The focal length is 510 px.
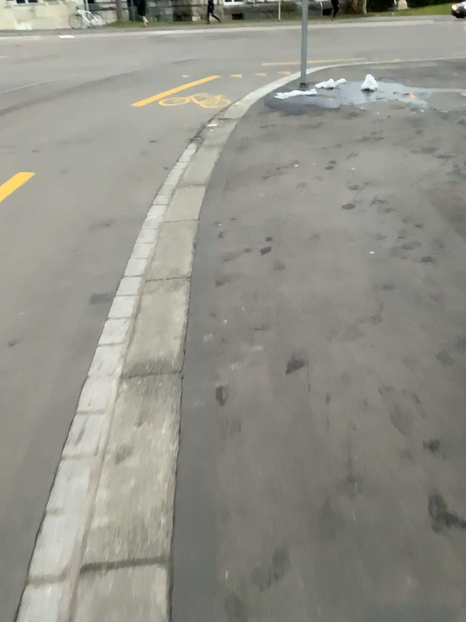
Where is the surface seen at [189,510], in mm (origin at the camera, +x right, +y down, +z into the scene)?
(-127, 613, 1526)

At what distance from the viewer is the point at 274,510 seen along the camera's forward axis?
1.51 m

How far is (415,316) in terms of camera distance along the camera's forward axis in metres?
2.34

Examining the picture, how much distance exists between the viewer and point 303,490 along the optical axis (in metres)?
1.56

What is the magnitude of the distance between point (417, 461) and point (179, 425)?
81 cm

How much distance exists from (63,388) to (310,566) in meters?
1.20

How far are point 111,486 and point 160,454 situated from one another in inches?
7.2

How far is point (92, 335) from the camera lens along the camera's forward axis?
7.82 feet

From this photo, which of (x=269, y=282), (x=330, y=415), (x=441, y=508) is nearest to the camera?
(x=441, y=508)

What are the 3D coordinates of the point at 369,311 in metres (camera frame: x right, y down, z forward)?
(0.64, 0.03, 2.39)

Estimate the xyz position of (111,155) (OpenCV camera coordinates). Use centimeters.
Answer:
(-114, -141, 485)

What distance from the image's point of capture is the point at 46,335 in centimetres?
239

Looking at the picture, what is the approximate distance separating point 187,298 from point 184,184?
1782 mm

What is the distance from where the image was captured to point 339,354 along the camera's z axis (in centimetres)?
212

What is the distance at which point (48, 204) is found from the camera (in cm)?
384

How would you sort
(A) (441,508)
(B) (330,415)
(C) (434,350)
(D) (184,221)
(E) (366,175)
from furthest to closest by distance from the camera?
(E) (366,175) > (D) (184,221) > (C) (434,350) > (B) (330,415) > (A) (441,508)

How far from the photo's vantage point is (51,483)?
5.49 feet

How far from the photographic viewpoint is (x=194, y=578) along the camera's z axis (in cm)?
135

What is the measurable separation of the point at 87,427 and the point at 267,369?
0.72m

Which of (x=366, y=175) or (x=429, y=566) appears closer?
(x=429, y=566)

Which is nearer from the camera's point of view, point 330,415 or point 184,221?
point 330,415

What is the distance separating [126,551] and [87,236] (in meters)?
2.32

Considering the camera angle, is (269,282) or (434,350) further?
(269,282)
